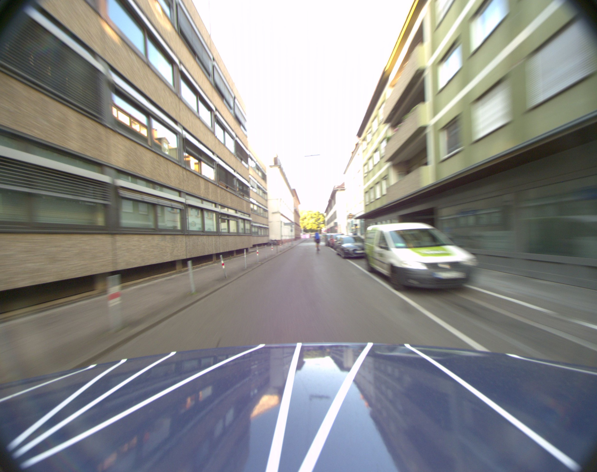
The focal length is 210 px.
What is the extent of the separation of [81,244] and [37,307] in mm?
1535

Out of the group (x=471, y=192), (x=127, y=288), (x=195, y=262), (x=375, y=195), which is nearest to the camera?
(x=127, y=288)

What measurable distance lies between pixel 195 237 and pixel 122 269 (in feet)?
13.3

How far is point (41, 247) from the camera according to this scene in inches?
176

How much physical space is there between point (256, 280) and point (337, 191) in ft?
140

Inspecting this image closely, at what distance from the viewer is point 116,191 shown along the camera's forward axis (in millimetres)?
6155

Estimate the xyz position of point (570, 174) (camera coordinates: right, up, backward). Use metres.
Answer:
(5.91, 1.39, -4.58)

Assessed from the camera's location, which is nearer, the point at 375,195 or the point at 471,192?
the point at 471,192

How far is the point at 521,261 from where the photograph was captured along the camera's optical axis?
18.9 feet

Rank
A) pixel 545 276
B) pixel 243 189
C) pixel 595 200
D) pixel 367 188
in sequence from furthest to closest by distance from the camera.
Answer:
pixel 367 188
pixel 243 189
pixel 545 276
pixel 595 200

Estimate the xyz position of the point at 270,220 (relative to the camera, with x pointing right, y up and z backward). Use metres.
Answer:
(-5.26, 3.17, -37.16)

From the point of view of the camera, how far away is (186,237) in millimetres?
9465

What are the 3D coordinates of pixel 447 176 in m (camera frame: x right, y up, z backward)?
(6.19, 2.58, -8.75)

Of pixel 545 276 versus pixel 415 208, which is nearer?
pixel 545 276

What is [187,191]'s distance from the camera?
9796 mm

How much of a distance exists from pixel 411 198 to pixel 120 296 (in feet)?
38.3

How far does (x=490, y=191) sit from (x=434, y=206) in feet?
10.5

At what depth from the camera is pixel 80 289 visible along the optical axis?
5.52 m

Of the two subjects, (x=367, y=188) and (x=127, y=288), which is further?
(x=367, y=188)

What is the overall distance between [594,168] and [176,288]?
11.0m

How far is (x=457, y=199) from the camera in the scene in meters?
8.24

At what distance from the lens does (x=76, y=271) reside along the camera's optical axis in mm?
5103

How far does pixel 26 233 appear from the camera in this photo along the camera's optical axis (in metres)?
4.24
